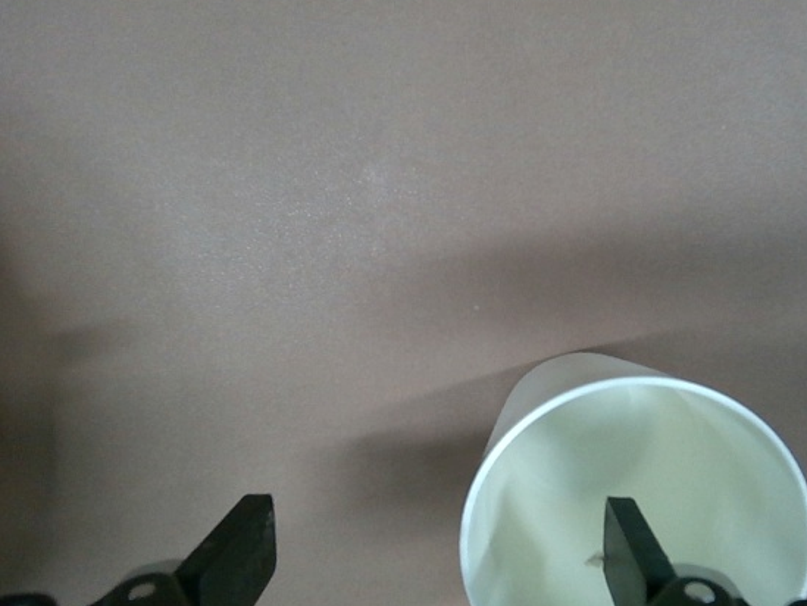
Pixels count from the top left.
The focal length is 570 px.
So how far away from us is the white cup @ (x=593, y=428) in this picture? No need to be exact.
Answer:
8 inches, roughly.
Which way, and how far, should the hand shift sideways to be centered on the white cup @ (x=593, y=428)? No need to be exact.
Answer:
Maybe 2 inches to the right.
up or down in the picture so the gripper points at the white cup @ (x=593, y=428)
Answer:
It's up.
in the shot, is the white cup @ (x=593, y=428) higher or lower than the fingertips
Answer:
In the shot, the white cup @ (x=593, y=428) appears higher than the fingertips.
